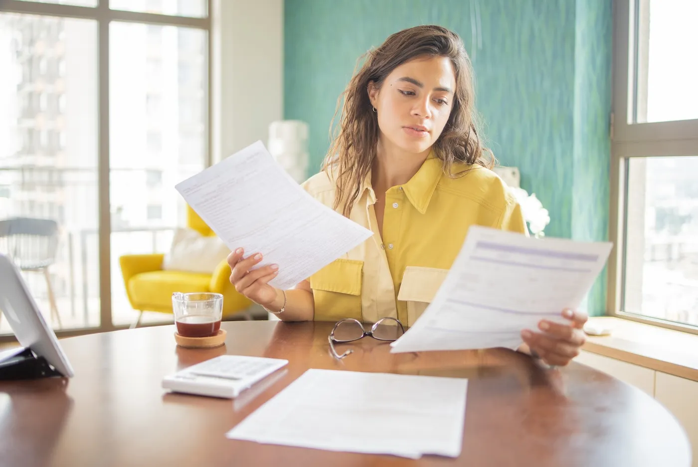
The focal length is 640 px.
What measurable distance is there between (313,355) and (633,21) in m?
2.31

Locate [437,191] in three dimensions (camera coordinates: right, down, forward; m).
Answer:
(0.23, -0.11, 1.67)

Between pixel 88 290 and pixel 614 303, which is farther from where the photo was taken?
pixel 88 290

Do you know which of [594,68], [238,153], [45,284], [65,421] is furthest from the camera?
[45,284]

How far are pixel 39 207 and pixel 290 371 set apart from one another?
4249 mm

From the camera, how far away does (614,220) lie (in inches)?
112

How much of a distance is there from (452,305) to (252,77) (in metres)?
4.53

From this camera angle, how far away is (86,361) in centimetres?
122

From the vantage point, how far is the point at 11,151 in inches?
184

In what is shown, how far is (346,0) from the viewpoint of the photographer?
454cm

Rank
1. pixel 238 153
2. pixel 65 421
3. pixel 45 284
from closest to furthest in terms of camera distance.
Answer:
pixel 65 421 < pixel 238 153 < pixel 45 284

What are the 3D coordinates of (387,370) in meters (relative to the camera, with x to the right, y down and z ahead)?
(0.07, 0.24, 1.14)

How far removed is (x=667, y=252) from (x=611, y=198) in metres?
0.34

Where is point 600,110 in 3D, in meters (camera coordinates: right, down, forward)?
(1.10, -0.54, 2.83)

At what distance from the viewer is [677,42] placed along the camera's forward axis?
2.60 metres

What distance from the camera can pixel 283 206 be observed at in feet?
4.26

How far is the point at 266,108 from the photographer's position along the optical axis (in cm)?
527

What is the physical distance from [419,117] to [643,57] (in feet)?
5.46

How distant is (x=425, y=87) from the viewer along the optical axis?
1.62 meters

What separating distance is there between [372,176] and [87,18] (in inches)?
153

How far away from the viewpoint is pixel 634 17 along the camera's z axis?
9.07 ft

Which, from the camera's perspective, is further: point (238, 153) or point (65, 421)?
point (238, 153)

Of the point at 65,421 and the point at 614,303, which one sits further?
the point at 614,303
